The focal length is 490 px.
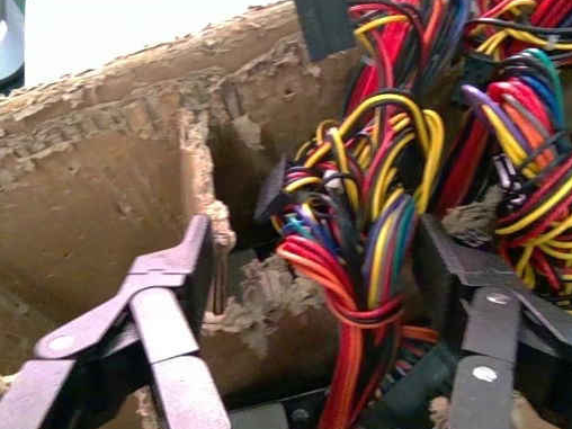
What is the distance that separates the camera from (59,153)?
20.4cm

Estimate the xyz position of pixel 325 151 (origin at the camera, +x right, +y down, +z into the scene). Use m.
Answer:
(0.013, -0.021, 0.165)

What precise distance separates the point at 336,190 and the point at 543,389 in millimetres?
81

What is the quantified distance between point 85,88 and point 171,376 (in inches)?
5.58

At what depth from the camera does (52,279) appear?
0.260m

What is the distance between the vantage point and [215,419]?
0.079 m

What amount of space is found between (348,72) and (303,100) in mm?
23

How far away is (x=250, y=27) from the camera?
19.5cm

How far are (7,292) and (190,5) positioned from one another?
0.555 meters

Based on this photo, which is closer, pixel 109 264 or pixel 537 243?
pixel 537 243

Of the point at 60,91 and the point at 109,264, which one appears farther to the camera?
the point at 109,264

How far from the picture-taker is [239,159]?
0.230m

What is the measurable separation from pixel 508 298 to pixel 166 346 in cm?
7.4

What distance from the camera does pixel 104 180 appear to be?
22.0cm

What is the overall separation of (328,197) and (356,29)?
0.056 meters

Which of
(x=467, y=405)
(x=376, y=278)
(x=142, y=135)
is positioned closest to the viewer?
(x=467, y=405)

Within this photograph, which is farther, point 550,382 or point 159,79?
point 159,79

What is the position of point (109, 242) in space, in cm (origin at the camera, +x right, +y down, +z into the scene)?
(-9.1, 1.4, 25.2)

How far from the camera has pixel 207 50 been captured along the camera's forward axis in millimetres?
196

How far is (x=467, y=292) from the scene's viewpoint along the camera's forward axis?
115 mm

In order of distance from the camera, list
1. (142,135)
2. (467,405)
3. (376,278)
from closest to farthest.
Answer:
(467,405)
(376,278)
(142,135)

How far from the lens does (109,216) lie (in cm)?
23.8

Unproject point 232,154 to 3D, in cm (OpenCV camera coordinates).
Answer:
(-2.5, -2.8, 22.8)
